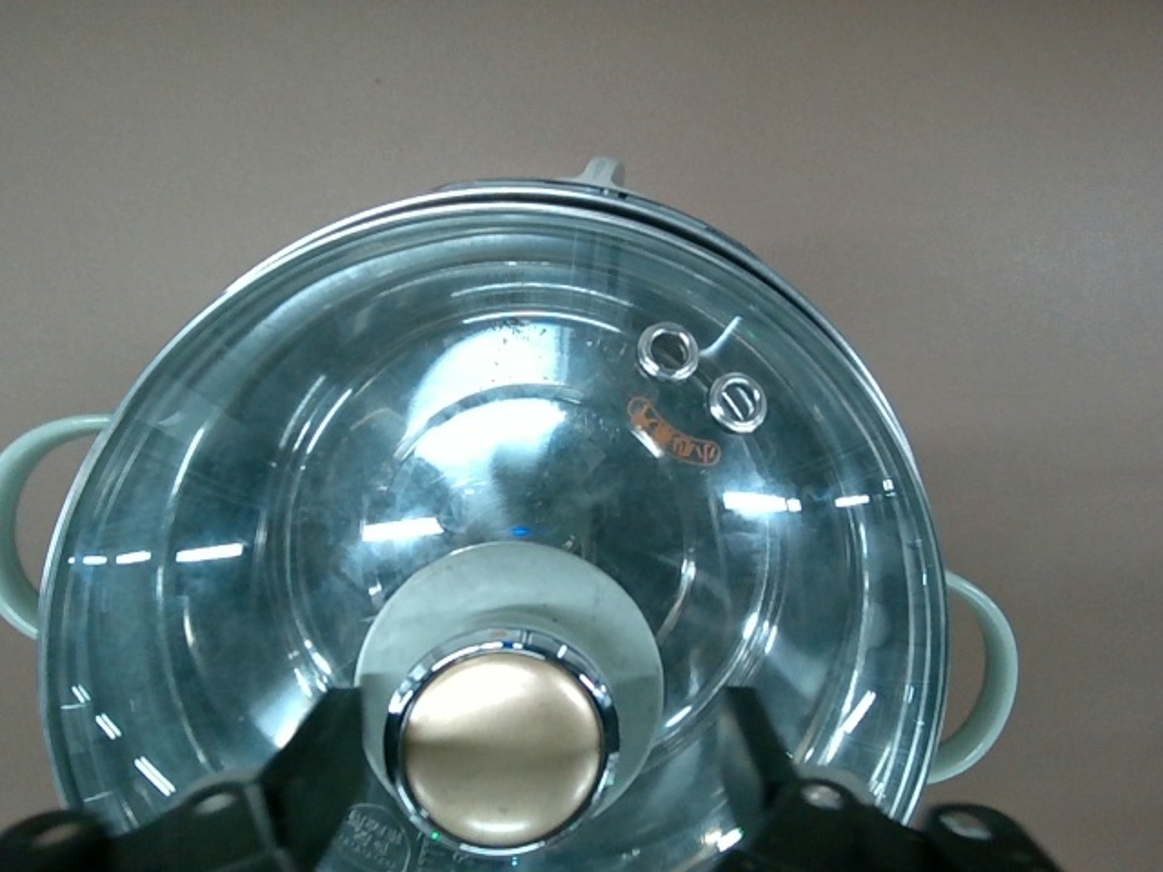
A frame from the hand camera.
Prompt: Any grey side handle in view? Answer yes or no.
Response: Yes.

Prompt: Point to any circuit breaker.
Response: I can't find the circuit breaker in this picture.

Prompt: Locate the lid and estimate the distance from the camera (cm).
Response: (546, 456), 19.2 cm

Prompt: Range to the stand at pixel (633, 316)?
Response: This photo doesn't show any stand.

